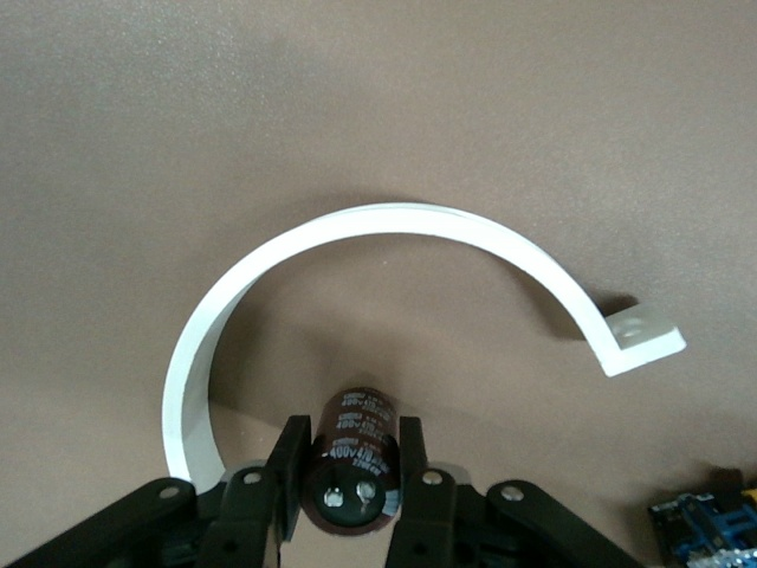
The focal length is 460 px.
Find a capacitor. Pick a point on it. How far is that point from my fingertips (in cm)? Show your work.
Where the fingertips would meet: at (353, 462), depth ≈ 16.4 cm
Capacitor: at (350, 482), depth ≈ 13.2 cm
Ahead = object depth - fingertip depth = 13.2 - 16.4 = -3.2 cm
Right of the fingertips ≈ 0.1 cm
Down from the fingertips ≈ -0.6 cm
Straight-line distance = sqrt(ahead^2 + right^2 + down^2) = sqrt((-3.2)^2 + 0.1^2 + (-0.6)^2) = 3.3 cm
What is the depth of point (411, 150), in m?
0.150
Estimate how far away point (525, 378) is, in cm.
16.9
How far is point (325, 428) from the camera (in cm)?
15.0
